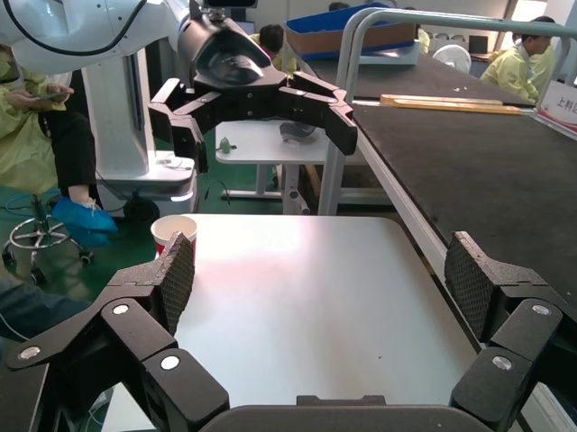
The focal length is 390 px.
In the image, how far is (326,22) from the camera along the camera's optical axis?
6.023 ft

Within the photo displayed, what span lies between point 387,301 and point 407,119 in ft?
1.835

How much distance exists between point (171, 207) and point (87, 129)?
2.421 feet

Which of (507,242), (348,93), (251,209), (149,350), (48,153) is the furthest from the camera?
(251,209)

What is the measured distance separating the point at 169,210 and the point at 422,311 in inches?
79.73

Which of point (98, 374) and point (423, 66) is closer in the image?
point (98, 374)

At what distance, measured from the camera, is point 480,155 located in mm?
864

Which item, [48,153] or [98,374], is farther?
[48,153]

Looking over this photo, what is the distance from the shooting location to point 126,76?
2.105 meters

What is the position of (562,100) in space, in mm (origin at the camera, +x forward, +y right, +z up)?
(1067, 752, 318)

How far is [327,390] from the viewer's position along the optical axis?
56.3 centimetres

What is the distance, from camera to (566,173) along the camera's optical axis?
80.1 cm

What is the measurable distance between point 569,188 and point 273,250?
0.593 m

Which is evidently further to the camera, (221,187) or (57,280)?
(221,187)

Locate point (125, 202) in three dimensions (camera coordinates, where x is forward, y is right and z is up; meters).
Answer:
(2.491, -1.028, 0.088)

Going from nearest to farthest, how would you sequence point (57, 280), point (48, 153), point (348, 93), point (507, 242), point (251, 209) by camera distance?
point (507, 242) → point (348, 93) → point (48, 153) → point (57, 280) → point (251, 209)

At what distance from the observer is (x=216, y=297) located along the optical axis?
72.3 centimetres

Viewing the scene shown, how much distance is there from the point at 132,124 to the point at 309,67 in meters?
1.132

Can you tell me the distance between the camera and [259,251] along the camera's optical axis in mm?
850

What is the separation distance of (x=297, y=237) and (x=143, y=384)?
81.9 centimetres

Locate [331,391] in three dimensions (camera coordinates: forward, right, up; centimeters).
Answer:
(56.1, 6.2, -25.4)

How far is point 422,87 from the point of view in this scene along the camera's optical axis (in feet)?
4.626

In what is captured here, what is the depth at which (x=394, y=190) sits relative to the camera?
0.748 metres
